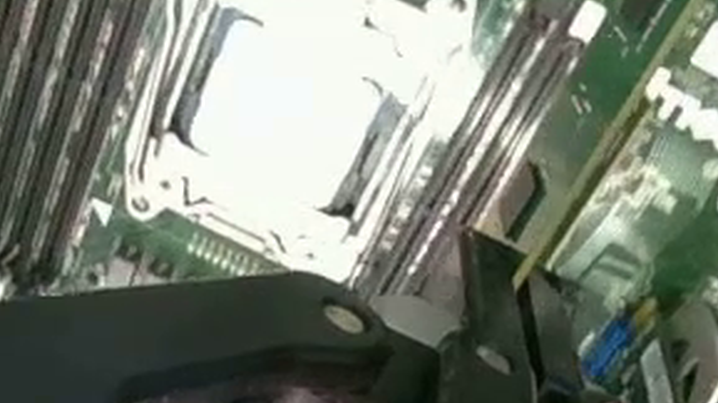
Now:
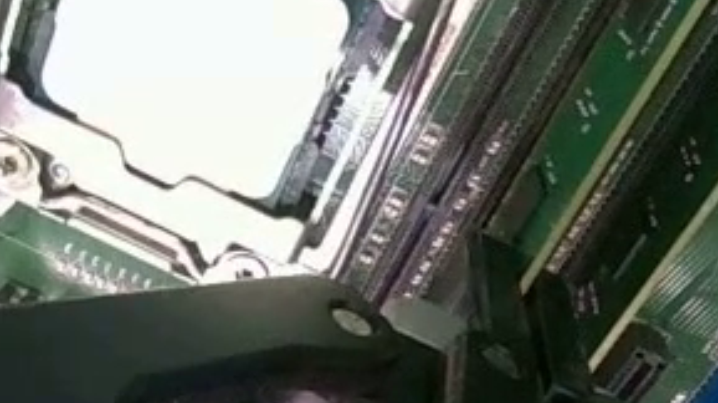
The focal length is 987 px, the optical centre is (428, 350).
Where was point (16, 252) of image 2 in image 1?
[161, 239]
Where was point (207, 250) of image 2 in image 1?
[285, 238]
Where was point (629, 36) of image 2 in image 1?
[543, 110]
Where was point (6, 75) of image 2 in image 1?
[167, 130]
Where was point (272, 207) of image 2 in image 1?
[329, 211]
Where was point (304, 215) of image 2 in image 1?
[349, 216]
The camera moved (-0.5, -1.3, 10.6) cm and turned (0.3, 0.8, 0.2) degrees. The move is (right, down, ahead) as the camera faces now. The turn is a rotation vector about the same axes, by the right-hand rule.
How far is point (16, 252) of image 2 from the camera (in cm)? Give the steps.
In image 1: (161, 239)
Lens distortion: small
With the camera's turn undone = (161, 239) rotated by (-0.3, -0.8, -0.2) degrees = (146, 245)
Shift in x = 146 − 16 = 130 px
Pixels from centre = 146 − 428 = -282 px
Depth = (focal length × move right − pixels from centre × move ahead) / shift = (987 × (-0.5) − (-282) × 10.6) / 130 = (-493.5 − (-2989.2)) / 130 = 2495.7 / 130 = 19.2 cm
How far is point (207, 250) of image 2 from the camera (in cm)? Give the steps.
In image 1: (285, 238)
Lens distortion: small
With the camera's turn undone = (285, 238) rotated by (-0.3, -0.8, -0.2) degrees = (271, 244)
Shift in x = 271 − 207 = 64 px
Pixels from centre = 271 − 428 = -157 px
Depth = (focal length × move right − pixels from centre × move ahead) / shift = (987 × (-0.5) − (-157) × 10.6) / 64 = (-493.5 − (-1664.2)) / 64 = 1170.7 / 64 = 18.3 cm
